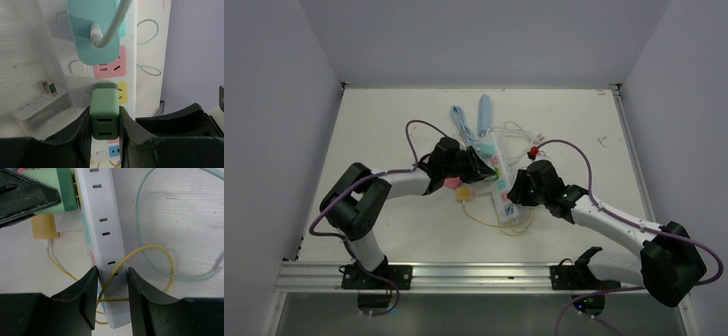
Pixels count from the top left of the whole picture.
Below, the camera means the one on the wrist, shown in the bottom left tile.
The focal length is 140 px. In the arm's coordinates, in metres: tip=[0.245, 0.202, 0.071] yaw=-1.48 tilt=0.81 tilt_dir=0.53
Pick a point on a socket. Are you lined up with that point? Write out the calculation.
Socket: at (105, 219)
Spot straight below the gripper: (113, 270)
Error right in the image ≈ -0.002 m
Error up in the image ≈ 0.052 m
Image right, in the arm's axes = (cos(yaw), sin(yaw)) = (cos(-1.48), sin(-1.48)) = (0.091, -0.996)
Image up, in the arm's axes = (-sin(yaw), cos(yaw)) = (0.996, 0.091)
Move = error right × image right + error up × image up = -0.002 × (0.091, -0.996) + 0.052 × (0.996, 0.091) = (0.052, 0.007) m
New position = tip + move = (0.245, 0.202) + (0.052, 0.007) = (0.297, 0.209) m
Length of the move = √(0.052² + 0.007²) = 0.052 m
Lined up (within 0.02 m)? 0.052 ≥ 0.02, so no
